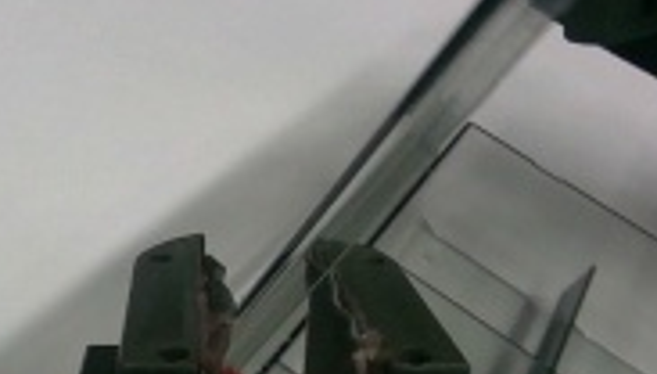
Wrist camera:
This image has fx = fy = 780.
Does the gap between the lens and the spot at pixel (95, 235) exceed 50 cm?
nope
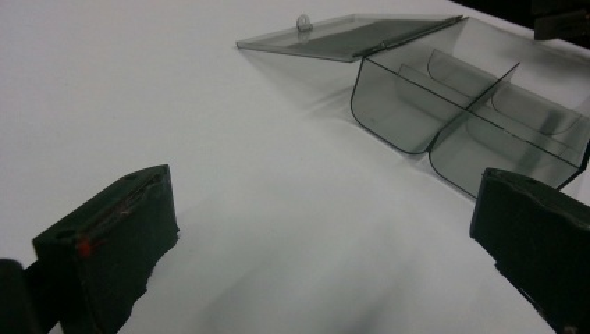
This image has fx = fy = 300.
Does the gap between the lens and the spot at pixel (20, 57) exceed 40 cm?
nope
